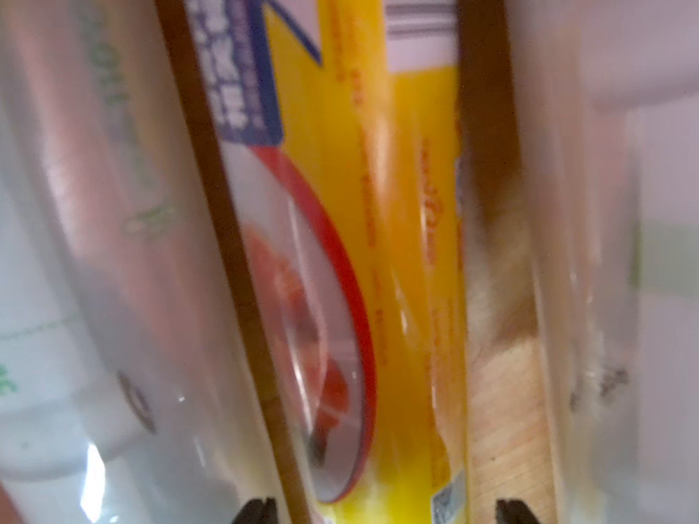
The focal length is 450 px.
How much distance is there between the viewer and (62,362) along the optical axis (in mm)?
72

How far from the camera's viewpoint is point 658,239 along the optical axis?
56 mm

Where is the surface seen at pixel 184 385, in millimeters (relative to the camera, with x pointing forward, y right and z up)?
(85, -29, -21)

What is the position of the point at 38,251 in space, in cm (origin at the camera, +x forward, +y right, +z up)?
(6.7, -4.2, 0.1)

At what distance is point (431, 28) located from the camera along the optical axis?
6.1 centimetres

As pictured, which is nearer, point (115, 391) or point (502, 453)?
point (115, 391)

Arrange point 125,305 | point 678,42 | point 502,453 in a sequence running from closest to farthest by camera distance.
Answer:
point 678,42
point 125,305
point 502,453

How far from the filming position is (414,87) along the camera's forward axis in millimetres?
62

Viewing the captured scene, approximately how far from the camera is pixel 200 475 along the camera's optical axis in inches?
3.55

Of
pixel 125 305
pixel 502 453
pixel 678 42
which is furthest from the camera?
pixel 502 453

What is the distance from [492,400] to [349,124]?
91 mm

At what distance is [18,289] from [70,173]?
0.054 feet

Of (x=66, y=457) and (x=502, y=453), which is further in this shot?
(x=502, y=453)

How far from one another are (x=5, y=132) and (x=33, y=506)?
6.0 centimetres

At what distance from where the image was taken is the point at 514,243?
0.342ft

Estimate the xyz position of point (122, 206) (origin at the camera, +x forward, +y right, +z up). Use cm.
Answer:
(7.2, -3.4, 0.8)

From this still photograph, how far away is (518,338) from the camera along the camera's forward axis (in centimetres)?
11.4

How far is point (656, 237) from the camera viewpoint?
0.06 meters

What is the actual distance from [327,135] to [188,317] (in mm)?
42

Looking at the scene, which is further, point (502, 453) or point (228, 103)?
point (502, 453)

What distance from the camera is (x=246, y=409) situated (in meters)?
0.10

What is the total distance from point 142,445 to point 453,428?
0.183 ft
